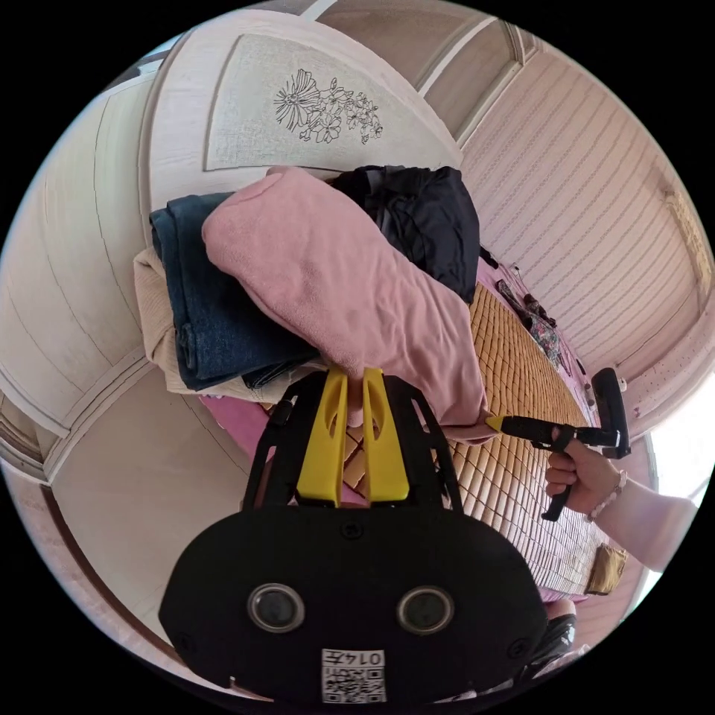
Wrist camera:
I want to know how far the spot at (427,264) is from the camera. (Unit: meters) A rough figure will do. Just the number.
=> 0.45
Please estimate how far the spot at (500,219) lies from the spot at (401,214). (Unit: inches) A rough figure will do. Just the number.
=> 70
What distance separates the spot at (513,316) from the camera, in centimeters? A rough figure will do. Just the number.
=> 79
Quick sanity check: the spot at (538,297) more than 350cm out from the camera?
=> no
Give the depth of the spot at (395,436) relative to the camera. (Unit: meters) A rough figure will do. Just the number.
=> 0.08
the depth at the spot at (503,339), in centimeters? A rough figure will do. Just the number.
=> 60
